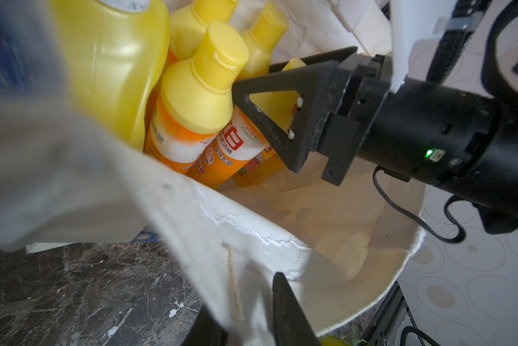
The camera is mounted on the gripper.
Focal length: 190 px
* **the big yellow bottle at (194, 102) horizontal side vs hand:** left
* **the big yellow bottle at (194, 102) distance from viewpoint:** 5 inches
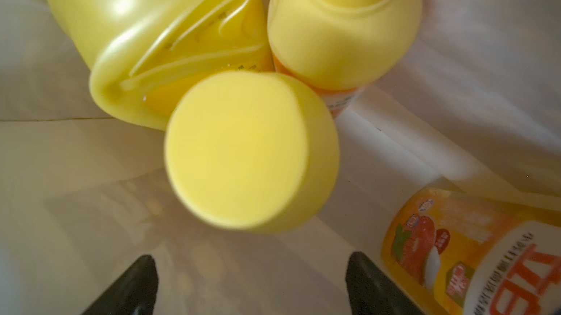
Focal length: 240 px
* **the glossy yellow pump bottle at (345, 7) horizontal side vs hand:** right
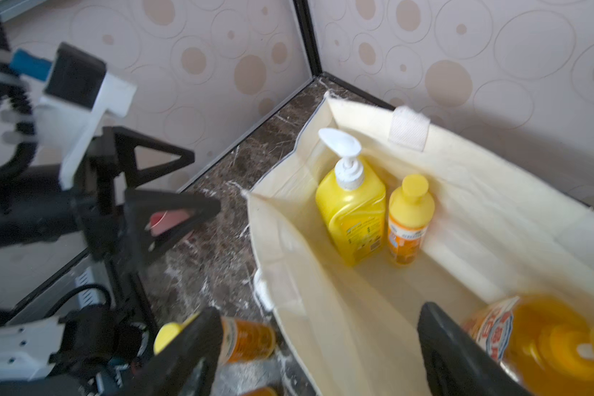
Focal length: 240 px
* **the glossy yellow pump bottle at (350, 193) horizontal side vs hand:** right
